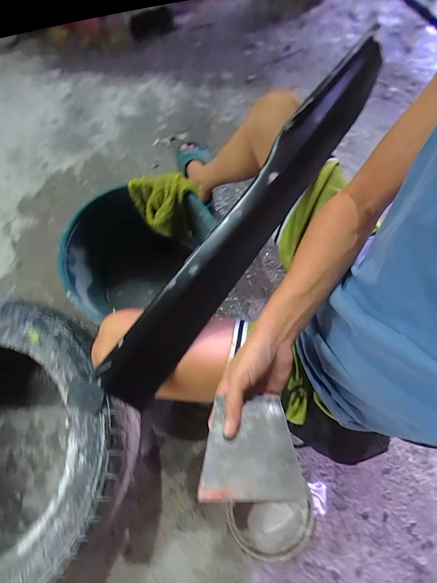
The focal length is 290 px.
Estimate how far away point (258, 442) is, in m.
0.308
